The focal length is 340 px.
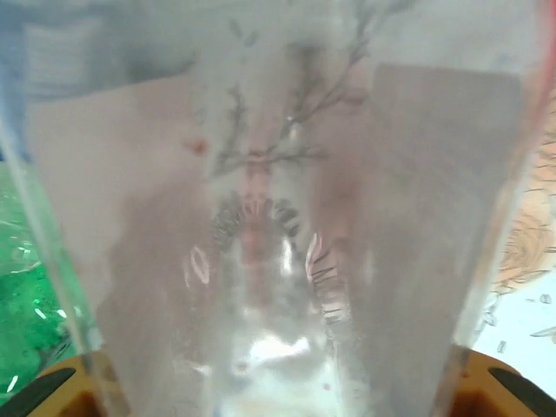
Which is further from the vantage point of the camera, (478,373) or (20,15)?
(20,15)

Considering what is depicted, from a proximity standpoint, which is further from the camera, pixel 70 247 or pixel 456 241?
pixel 70 247

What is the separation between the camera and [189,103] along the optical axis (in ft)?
0.37

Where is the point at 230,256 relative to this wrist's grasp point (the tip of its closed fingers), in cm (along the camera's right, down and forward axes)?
(-2.0, -1.5, 4.3)

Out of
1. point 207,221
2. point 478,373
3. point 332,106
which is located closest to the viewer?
point 478,373

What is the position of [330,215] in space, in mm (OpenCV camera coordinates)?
(18, 3, 120)

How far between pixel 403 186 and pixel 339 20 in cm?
5.3

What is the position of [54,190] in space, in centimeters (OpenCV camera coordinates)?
(-9.1, -0.7, 13.7)

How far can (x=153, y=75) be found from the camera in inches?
4.40

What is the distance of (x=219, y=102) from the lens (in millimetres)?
111

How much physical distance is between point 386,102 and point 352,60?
1.6cm

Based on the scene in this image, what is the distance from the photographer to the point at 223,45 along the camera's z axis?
10.3 centimetres

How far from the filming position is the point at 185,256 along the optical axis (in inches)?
5.44

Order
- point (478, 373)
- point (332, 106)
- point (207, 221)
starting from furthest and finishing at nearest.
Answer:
point (207, 221) → point (332, 106) → point (478, 373)

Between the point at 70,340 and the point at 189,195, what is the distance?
75 mm

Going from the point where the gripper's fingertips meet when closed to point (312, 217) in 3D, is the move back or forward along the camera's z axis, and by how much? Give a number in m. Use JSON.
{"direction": "forward", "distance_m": 0.028}

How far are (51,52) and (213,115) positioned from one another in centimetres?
5.9

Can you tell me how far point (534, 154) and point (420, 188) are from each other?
0.104ft

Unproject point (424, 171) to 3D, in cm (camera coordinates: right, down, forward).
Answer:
(4.5, -1.1, 10.6)

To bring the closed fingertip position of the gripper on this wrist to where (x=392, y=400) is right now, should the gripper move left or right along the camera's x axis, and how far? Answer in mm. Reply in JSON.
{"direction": "right", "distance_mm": 19}

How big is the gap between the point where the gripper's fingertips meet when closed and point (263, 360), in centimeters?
7.3

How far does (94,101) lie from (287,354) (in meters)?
0.13

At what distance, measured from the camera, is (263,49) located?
0.333ft

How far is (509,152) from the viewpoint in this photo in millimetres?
98

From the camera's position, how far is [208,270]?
0.14 m

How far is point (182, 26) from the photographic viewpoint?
10.4cm

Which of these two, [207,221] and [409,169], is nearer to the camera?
[409,169]
